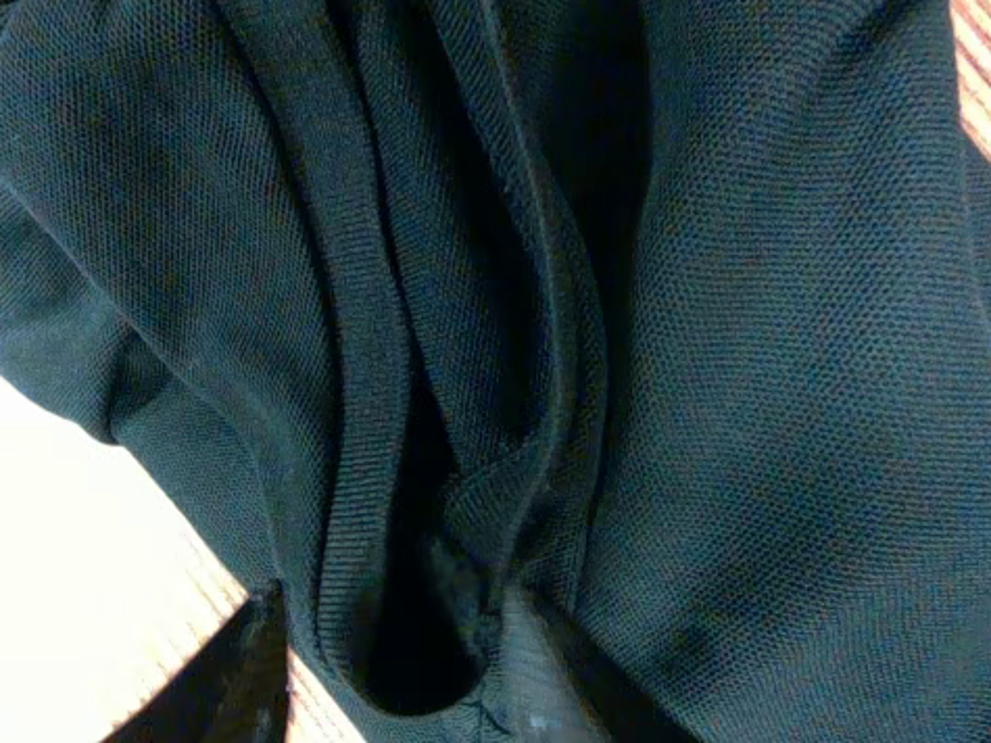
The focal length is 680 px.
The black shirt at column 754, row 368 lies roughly 2.3 in from the fingertips.
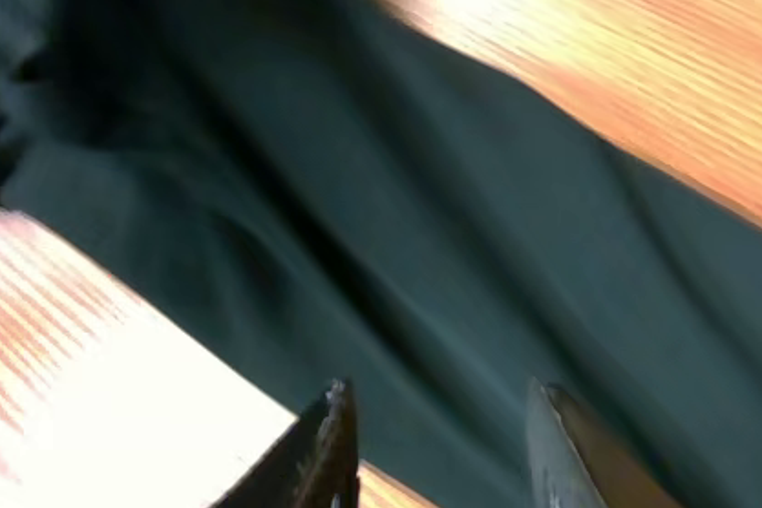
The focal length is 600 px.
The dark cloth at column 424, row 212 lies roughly 4.9 in from the fingertips.
